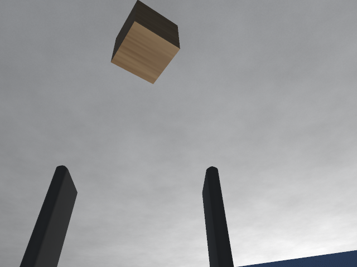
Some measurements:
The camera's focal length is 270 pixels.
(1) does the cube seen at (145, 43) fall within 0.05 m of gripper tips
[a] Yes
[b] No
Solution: [b] No
